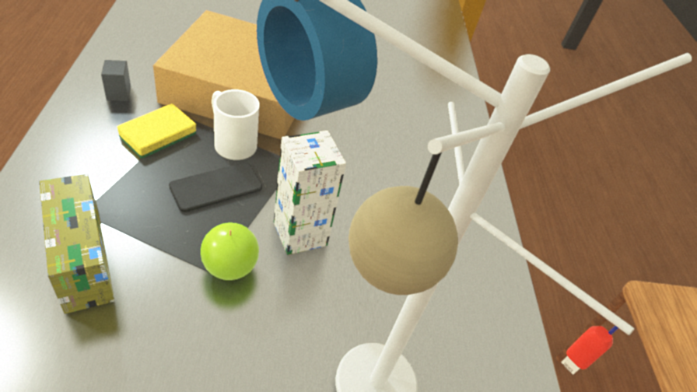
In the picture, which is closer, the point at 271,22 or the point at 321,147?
the point at 271,22

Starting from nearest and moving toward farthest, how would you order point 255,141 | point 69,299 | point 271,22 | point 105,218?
point 271,22, point 69,299, point 105,218, point 255,141

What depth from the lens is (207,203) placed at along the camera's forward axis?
860 millimetres

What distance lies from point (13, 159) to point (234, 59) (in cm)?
41.4

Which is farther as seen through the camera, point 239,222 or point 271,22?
point 239,222

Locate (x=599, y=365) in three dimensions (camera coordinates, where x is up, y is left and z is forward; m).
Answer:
(-0.598, -0.887, 1.863)

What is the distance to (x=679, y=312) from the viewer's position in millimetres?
1488

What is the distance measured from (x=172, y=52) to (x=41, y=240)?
41.9 centimetres

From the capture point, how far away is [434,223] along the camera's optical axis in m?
0.276

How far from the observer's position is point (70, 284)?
66.3 centimetres

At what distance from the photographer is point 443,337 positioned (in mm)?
776

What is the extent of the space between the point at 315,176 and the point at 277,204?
134mm

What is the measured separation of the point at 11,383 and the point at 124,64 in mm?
589

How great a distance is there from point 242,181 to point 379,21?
1.936ft

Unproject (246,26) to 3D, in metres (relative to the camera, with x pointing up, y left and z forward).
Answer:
(0.354, 0.213, 1.099)

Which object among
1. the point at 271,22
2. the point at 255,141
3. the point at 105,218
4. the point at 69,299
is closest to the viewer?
the point at 271,22

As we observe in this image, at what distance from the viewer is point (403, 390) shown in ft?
2.282

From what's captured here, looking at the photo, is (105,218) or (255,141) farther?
(255,141)

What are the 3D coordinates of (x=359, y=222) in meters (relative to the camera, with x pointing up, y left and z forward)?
(-0.015, -0.006, 0.288)

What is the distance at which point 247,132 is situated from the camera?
91.3 cm

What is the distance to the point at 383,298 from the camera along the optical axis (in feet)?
2.640

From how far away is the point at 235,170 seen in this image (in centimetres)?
91.9

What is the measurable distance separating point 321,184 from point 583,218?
1.964 m
